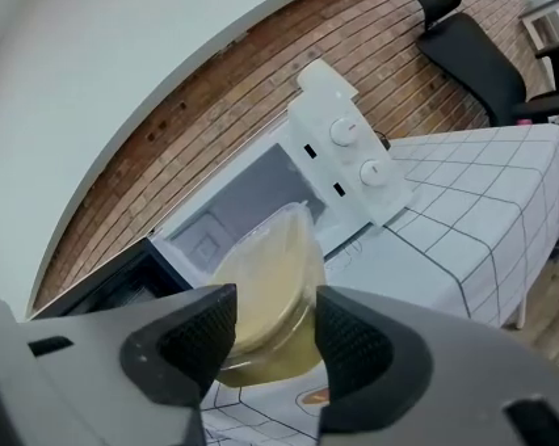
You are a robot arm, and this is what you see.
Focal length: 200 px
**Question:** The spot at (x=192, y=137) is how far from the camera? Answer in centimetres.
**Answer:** 71 centimetres

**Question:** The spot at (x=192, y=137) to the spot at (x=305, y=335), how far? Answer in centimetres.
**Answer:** 81 centimetres

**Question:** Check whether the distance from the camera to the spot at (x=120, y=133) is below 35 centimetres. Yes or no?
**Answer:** no

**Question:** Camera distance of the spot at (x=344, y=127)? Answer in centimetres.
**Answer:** 24 centimetres

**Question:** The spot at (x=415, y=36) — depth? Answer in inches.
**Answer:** 22 inches

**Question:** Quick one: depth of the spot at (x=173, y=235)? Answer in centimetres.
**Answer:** 37 centimetres

